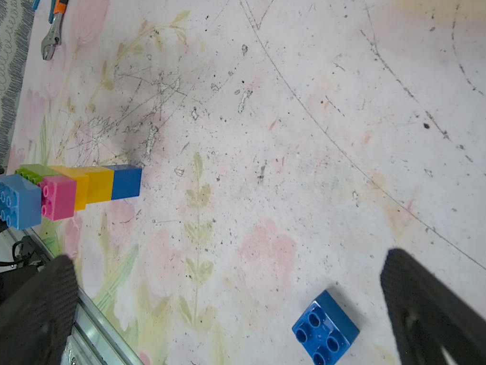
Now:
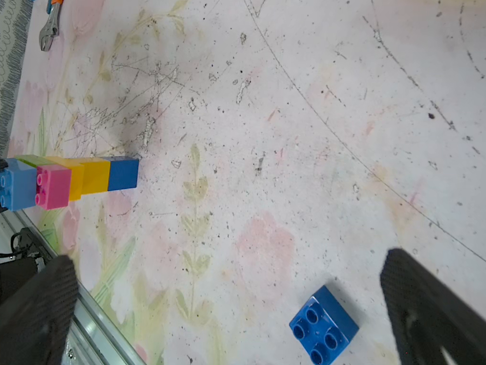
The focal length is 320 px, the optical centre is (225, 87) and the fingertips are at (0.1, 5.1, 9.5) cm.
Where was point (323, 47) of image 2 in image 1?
[322, 59]
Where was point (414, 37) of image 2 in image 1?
[409, 50]
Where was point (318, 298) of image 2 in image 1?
[320, 302]
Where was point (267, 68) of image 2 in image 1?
[268, 79]
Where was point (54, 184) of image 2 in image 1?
[59, 196]
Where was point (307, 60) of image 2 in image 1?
[307, 71]
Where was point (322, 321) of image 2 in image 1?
[324, 324]
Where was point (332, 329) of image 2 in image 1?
[334, 333]
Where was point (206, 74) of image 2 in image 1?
[208, 84]
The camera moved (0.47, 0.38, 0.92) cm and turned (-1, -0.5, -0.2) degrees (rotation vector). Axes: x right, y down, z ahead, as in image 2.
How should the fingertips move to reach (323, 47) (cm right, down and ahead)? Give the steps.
Same point in image 1: (322, 59)
Lens distortion: small
Without the rotation = (322, 59) rotated by (1, 0.5, 0.2) degrees = (325, 54)
Shift in y = 54 - 47 = 7 px, too small to triangulate
Estimated depth ≈ 25.4 cm
Right of the camera ≈ 7.8 cm
Down from the camera ≈ -3.0 cm
From the fingertips = (right, down, depth) - fingertips = (7.8, -3.0, 25.4) - (0.1, 5.1, 9.5) = (7.7, -8.1, 15.9) cm
Would the fingertips close on that exact spot? no
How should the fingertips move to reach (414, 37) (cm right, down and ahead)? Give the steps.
Same point in image 1: (409, 50)
Lens distortion: small
Without the rotation = (409, 50) rotated by (1, 0.5, 0.2) degrees = (413, 45)
Shift in y = 45 - 37 = 8 px, too small to triangulate
Estimated depth ≈ 21.4 cm
Right of the camera ≈ 12.7 cm
Down from the camera ≈ -3.1 cm
From the fingertips = (right, down, depth) - fingertips = (12.7, -3.1, 21.4) - (0.1, 5.1, 9.5) = (12.6, -8.2, 11.9) cm
Would the fingertips close on that exact spot? no
